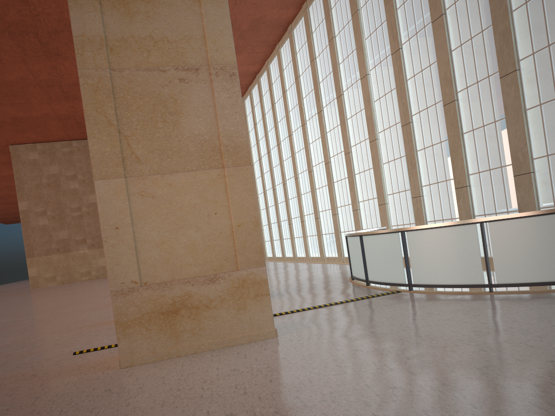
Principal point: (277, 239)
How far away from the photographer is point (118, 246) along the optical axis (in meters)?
8.95

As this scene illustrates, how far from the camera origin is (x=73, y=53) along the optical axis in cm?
3488

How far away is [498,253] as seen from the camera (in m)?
11.0

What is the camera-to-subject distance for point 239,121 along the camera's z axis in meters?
9.68

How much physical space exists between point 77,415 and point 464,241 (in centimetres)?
911

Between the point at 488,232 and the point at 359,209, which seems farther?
the point at 359,209

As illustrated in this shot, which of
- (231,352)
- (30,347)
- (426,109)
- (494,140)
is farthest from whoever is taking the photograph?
(426,109)

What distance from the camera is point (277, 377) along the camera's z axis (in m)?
6.89

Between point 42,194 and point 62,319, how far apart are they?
147 ft

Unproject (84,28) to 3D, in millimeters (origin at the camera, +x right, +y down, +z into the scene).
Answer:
(-3580, -3923, 8912)

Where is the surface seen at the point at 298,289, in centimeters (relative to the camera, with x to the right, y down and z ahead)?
(76, 183, 1747)

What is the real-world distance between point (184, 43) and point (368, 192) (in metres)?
19.6

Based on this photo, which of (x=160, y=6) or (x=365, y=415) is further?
(x=160, y=6)

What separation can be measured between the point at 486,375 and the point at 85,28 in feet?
28.9

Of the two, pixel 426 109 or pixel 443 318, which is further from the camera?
pixel 426 109

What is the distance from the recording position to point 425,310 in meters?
10.3

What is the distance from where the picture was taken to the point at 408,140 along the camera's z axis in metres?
22.9

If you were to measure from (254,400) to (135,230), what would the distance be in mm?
4422

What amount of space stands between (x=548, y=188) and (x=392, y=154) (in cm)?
970

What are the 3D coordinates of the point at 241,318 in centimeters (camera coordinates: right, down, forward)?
(-72, 158, 955)

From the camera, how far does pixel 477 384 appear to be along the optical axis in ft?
18.1

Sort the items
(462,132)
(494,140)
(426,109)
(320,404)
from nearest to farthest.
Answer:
(320,404) → (494,140) → (462,132) → (426,109)

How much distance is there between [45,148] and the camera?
2285 inches
